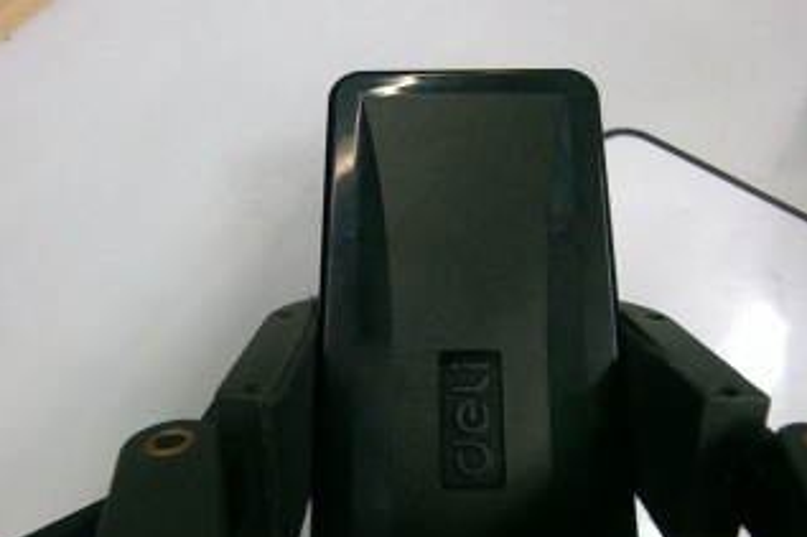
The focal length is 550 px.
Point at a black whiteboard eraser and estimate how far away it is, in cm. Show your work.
Location: (467, 344)
Edges: (322, 341), (614, 341)
Size in pixels = 614 − 322 = 292 px
True size ≈ 4.3 cm
Depth = focal length × true size ÷ size in pixels = 550 × 4.3 ÷ 292 = 8.1 cm
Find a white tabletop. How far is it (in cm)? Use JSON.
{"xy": [105, 217], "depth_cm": 21.8}
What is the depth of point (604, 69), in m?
0.254
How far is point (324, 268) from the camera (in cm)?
8.5
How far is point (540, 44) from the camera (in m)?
0.259
